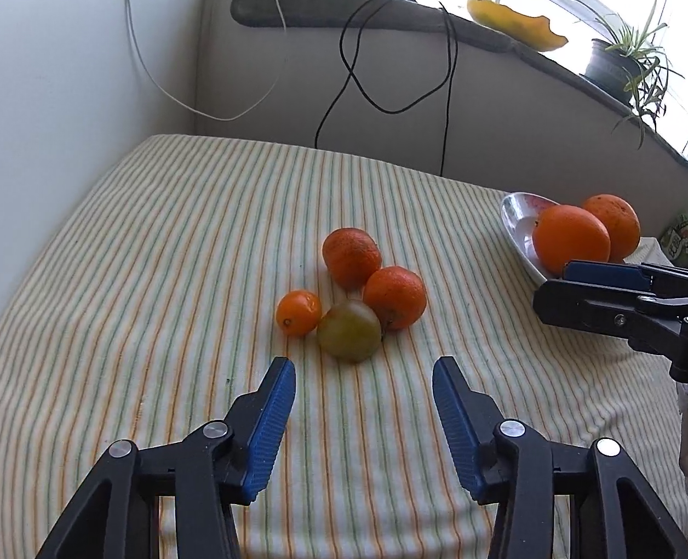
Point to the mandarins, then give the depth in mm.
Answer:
[353,286], 205 mm

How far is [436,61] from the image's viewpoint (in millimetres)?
401

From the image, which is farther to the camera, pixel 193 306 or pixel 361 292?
pixel 361 292

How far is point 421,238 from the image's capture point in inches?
10.37

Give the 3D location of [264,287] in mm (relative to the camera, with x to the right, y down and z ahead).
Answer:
(-48, 5, 197)

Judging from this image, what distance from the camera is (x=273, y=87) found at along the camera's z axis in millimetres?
432

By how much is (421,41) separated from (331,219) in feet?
1.101

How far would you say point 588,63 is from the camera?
1.516 ft

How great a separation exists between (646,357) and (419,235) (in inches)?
9.94

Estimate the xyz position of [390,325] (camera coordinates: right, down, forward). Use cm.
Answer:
(2.6, 2.6, 18.6)

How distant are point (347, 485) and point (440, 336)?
10.7 cm

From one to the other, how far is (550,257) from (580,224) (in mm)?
39

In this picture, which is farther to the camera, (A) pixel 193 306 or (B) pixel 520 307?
(B) pixel 520 307

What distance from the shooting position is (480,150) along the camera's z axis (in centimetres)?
51.0

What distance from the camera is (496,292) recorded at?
23.6 centimetres

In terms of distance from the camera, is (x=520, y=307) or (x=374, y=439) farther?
(x=520, y=307)

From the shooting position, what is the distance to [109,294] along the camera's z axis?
0.168m

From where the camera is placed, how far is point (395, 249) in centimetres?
24.7
